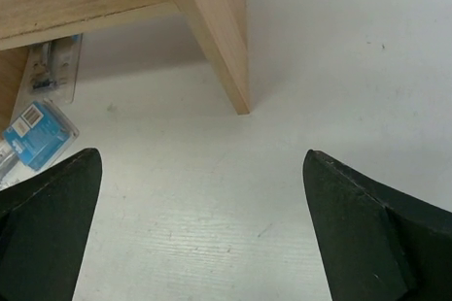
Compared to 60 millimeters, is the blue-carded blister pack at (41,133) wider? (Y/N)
Y
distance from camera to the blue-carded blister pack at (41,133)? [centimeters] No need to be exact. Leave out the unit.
54
